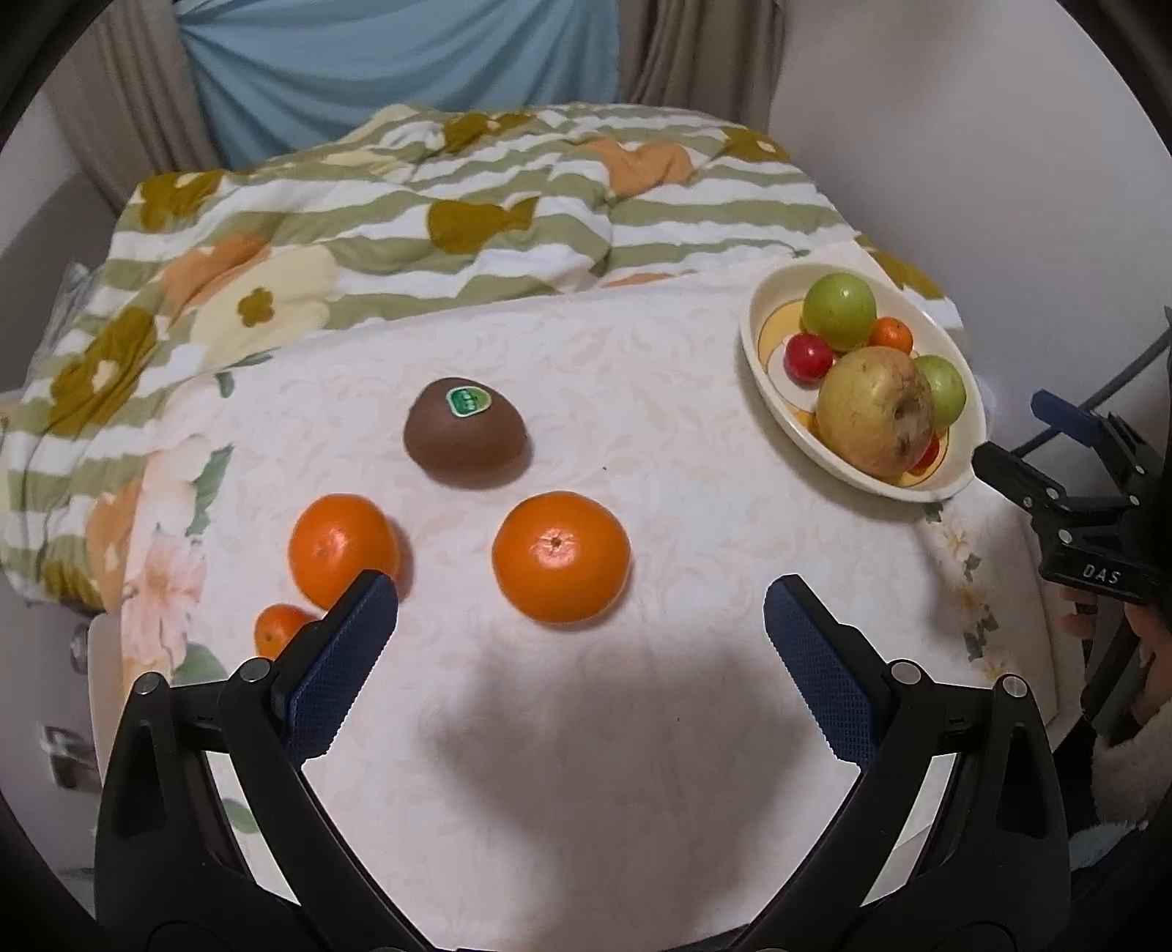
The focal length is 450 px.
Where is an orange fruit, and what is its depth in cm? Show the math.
Location: (559, 550)
Endpoints: (500, 528), (622, 589)
Span in the image = √((622 − 500)² + (589 − 528)²) = 136 px
True span ≈ 5.7 cm
Distance = focal length × true span ÷ span in the image = 450 × 5.7 ÷ 136 = 18.9 cm
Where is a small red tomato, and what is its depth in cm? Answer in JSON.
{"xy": [807, 355], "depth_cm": 25.0}
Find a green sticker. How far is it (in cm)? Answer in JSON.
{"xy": [466, 401], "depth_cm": 21.4}
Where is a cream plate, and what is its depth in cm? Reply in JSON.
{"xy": [787, 285], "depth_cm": 29.0}
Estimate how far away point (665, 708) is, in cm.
18.1
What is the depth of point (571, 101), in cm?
113.0
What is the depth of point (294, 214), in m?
0.63
